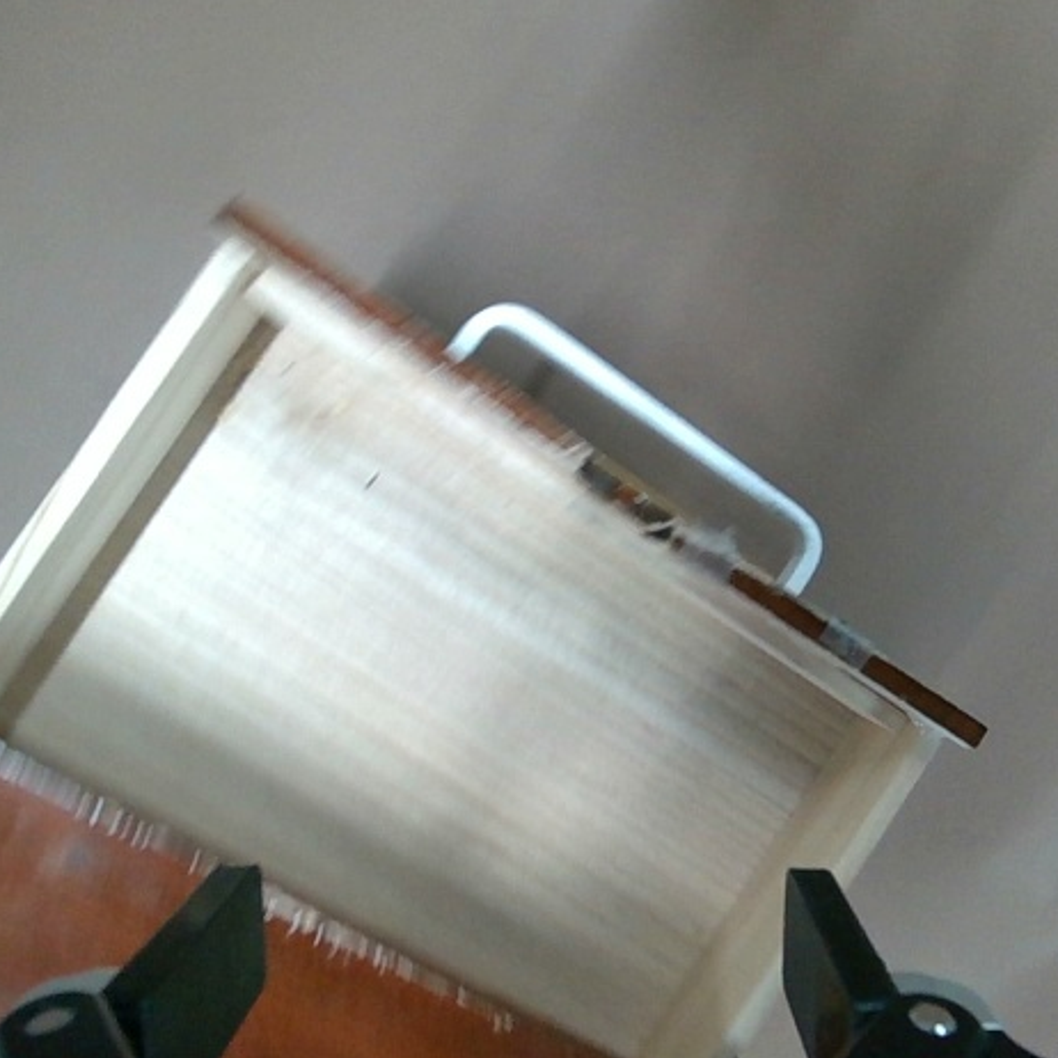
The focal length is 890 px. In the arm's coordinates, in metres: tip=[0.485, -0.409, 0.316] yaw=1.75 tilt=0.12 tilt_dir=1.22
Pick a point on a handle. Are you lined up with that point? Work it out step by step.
Handle: pixel (516, 321)
Where the gripper would land: (503, 629)
Gap right in the image ≈ 0.008 m
Gap up in the image ≈ 0.125 m
Image right, in the arm's axes = (cos(yaw), sin(yaw)) = (cos(1.75), sin(1.75)) = (-0.178, 0.984)
Image up, in the arm's axes = (-sin(yaw), cos(yaw)) = (-0.984, -0.178)
Move = gap right × image right + gap up × image up = 0.008 × (-0.178, 0.984) + 0.125 × (-0.984, -0.178) = (-0.124, -0.014) m
Target = tip + move = (0.485, -0.409) + (-0.124, -0.014) = (0.361, -0.423) m
Length of the move = √((-0.124)² + (-0.014)²) = 0.125 m
Lined up (within 0.02 m)? 0.125 ≥ 0.02, so no
